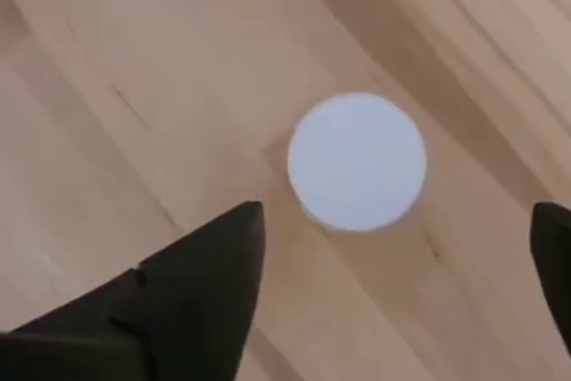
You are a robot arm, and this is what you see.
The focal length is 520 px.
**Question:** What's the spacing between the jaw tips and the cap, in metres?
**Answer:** 0.063

